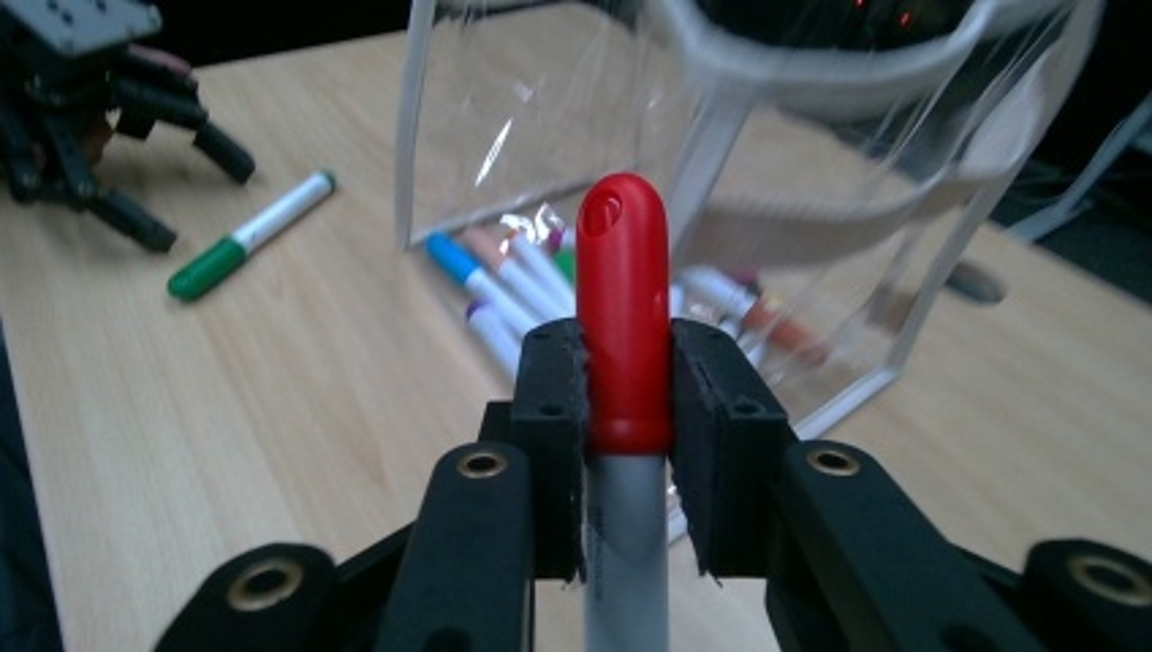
**Were the green marker at (210, 267) swapped with the red marker at (620, 224), would the green marker at (210, 267) move toward the left side of the frame?**
no

**If the green marker at (210, 267) were pushed a little toward the right edge of the frame, would it get farther from the centre?**
no

**In a depth map from this camera where larger values mean farther, would the red marker at (620, 224) have a smaller value than the green marker at (210, 267)?**
yes

**Would the red marker at (620, 224) need a longer hook than the green marker at (210, 267) to pull it in to the camera?**
no

